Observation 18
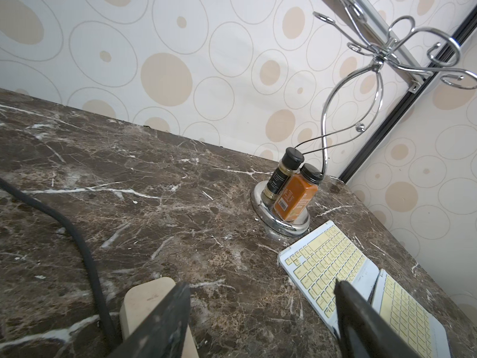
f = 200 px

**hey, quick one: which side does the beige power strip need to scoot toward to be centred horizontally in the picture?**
Right

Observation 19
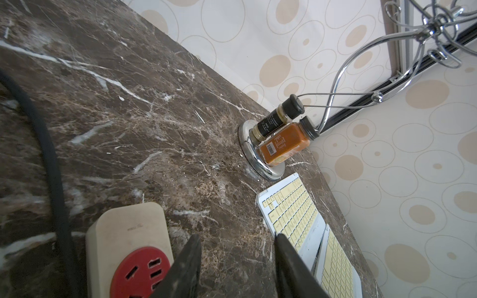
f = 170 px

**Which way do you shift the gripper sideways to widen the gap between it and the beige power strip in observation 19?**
Right

